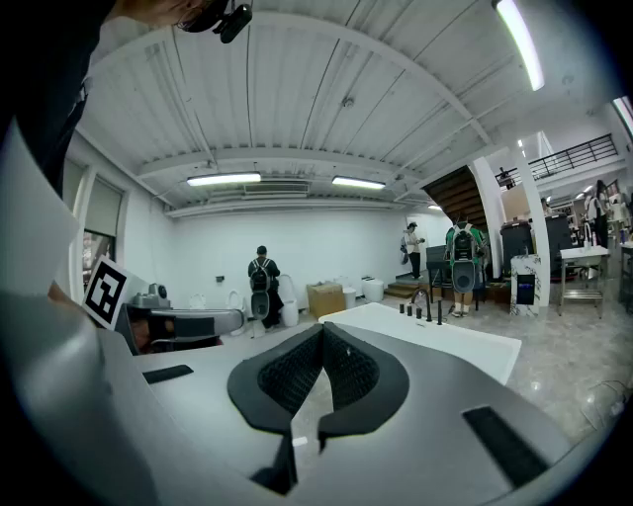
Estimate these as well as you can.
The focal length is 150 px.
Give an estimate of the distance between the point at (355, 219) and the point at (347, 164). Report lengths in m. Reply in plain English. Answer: Around 2.03 metres, point to point.
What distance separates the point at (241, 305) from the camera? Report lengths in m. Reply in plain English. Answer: Roughly 2.76 metres from the viewpoint.
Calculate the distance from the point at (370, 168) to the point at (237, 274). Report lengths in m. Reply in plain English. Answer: That's roughly 3.50 metres.
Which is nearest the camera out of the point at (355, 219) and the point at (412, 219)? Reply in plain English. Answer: It's the point at (355, 219).
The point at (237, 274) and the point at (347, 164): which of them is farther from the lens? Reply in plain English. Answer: The more distant is the point at (237, 274).
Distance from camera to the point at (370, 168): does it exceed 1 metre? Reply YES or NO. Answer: YES
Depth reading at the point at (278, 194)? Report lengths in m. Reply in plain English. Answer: Close to 2.92 metres.
